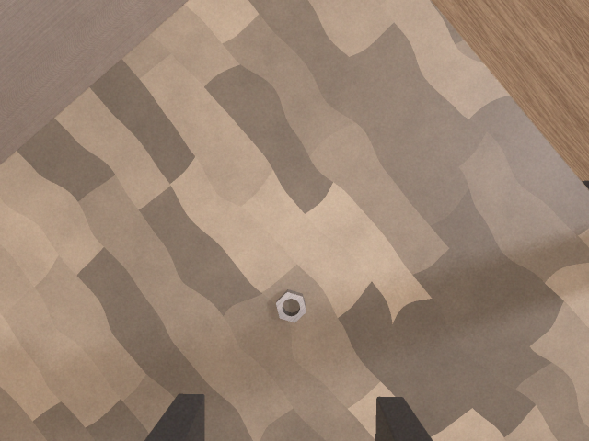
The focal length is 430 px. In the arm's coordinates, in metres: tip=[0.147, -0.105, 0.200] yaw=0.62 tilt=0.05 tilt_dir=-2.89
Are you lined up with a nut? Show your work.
Nut: pixel (291, 315)
Where the gripper would land: (304, 288)
Gap right in the picture ≈ -0.012 m
Gap up in the picture ≈ -0.023 m
Picture right, in the arm's axes = (cos(yaw), sin(yaw)) = (cos(0.62), sin(0.62)) = (0.814, 0.581)
Picture up, in the arm's axes = (-sin(yaw), cos(yaw)) = (-0.581, 0.814)
Move = gap right × picture right + gap up × picture up = -0.012 × (0.814, 0.581) + (-0.023) × (-0.581, 0.814) = (0.004, -0.026) m
Target = tip + move = (0.147, -0.105) + (0.004, -0.026) = (0.151, -0.131) m
Distance to move = √(0.004² + (-0.026)²) = 0.026 m
Lined up (within 0.02 m)? 0.026 ≥ 0.02, so no
